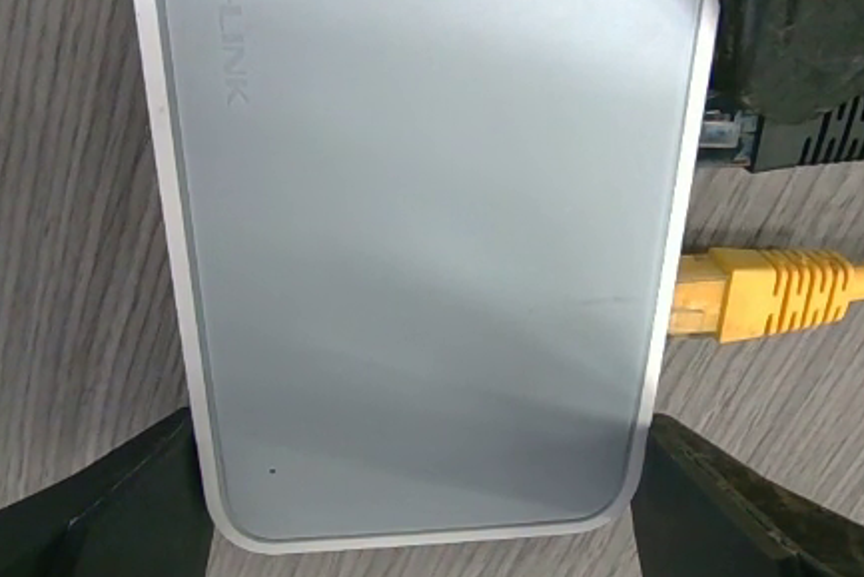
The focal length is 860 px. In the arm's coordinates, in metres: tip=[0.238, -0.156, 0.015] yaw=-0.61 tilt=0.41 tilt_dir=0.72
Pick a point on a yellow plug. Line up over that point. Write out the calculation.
Yellow plug: pixel (749, 292)
Where the gripper would land: (416, 424)
Gap right in the image ≈ 0.052 m
Gap up in the image ≈ 0.027 m
Image right, in the arm's axes = (cos(yaw), sin(yaw)) = (cos(-0.61), sin(-0.61)) = (0.820, -0.573)
Image up, in the arm's axes = (-sin(yaw), cos(yaw)) = (0.573, 0.820)
Move = gap right · image right + gap up · image up = 0.052 · (0.820, -0.573) + 0.027 · (0.573, 0.820) = (0.058, -0.008) m
Target = tip + move = (0.238, -0.156) + (0.058, -0.008) = (0.296, -0.164) m
Distance to move = √(0.058² + (-0.008)²) = 0.059 m
Lined up before the move (within 0.02 m)? 0.059 ≥ 0.02, so no
